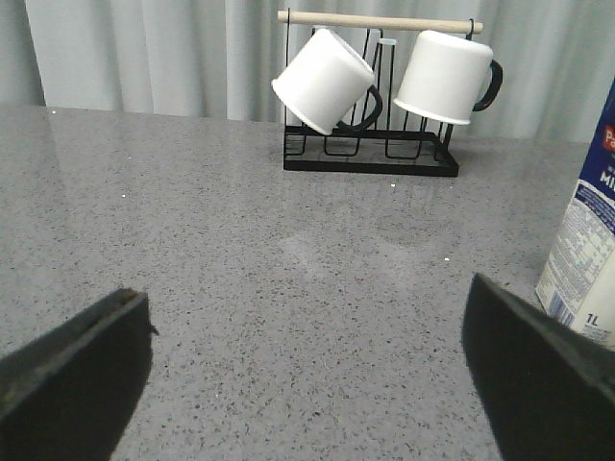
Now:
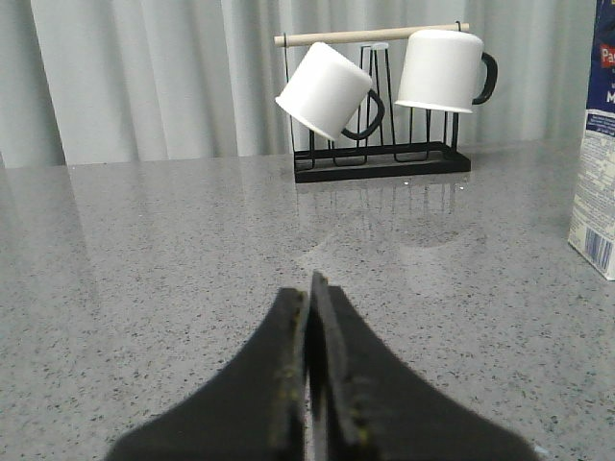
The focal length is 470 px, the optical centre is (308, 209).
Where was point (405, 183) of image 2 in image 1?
[392, 186]
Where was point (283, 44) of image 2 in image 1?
[286, 20]
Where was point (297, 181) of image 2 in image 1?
[285, 166]
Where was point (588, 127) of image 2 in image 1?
[577, 196]
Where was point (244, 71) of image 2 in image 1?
[241, 32]
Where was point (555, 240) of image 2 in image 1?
[524, 287]
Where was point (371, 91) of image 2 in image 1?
[371, 87]
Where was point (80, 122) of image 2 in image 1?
[61, 64]
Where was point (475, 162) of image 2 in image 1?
[463, 165]
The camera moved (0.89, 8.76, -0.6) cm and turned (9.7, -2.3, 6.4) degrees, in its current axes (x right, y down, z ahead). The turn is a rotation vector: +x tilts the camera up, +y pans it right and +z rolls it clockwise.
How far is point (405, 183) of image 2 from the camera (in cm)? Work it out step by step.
Same point in image 1: (392, 186)
Lens distortion: small
With the camera's turn undone = (392, 186) rotated by (-9.7, 2.3, -6.4) degrees = (413, 255)
Parallax in y = 255 - 183 = 72 px
Pixels from centre = 255 - 209 = 46 px
Depth = (focal length × move down - pixels from centre × move ahead) / parallax = (470 × 8.76 - 46 × (-0.6)) / 72 = (4117.2 - (-27.6)) / 72 = 4144.8 / 72 = 57.6 cm
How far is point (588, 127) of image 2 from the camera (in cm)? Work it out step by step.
Same point in image 1: (577, 196)
Lens distortion: small
With the camera's turn undone = (577, 196) rotated by (-9.7, 2.3, -6.4) degrees = (605, 244)
Parallax in y = 244 - 127 = 117 px
Pixels from centre = 244 - 209 = 35 px
Depth = (focal length × move down - pixels from centre × move ahead) / parallax = (470 × 8.76 - 35 × (-0.6)) / 117 = (4117.2 - (-21)) / 117 = 4138.2 / 117 = 35.4 cm
